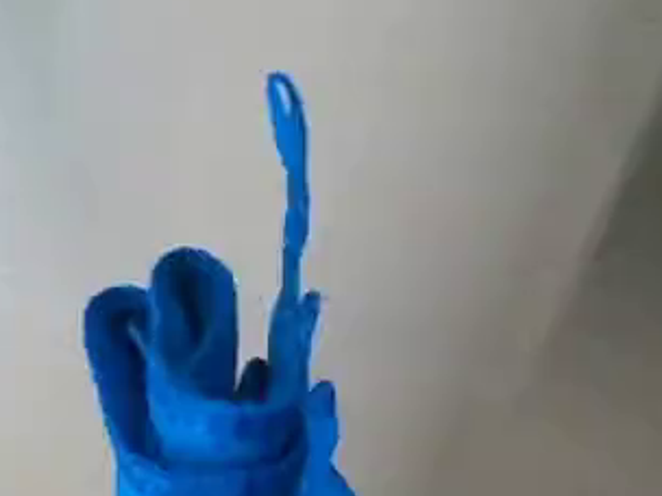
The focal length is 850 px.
Query: Could you tell me how far apart the point at x=650, y=142 and the bunched blue dishcloth at x=227, y=486 really are (inches)? Answer in JSON.
Result: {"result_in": 12.6}
Query: Could you tell me how far apart the point at x=388, y=490 and the point at x=658, y=222 really are (inches)? Answer in JSON.
Result: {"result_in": 7.4}
Query: Could you tell me how far apart the point at x=599, y=360 and the point at x=240, y=142 really are (inches)? Answer in JSON.
Result: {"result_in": 8.0}
Query: Could you tell me how far apart the point at x=340, y=362 and the point at x=3, y=125 really are (inches)? Answer in JSON.
Result: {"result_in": 7.9}
Query: Distance from camera to the bunched blue dishcloth at x=227, y=486: does it exceed 4 in? Answer in JSON.
Result: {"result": true}
